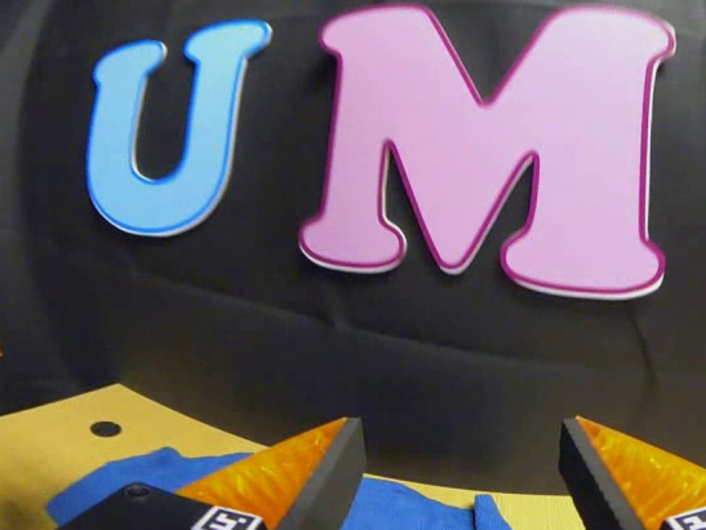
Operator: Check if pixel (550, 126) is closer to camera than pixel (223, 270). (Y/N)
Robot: Y
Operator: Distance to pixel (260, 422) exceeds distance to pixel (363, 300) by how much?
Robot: 77 millimeters
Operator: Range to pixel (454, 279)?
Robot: 342 millimeters
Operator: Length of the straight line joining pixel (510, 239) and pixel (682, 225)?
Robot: 154 millimeters
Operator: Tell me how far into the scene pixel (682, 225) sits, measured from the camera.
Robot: 262 millimeters
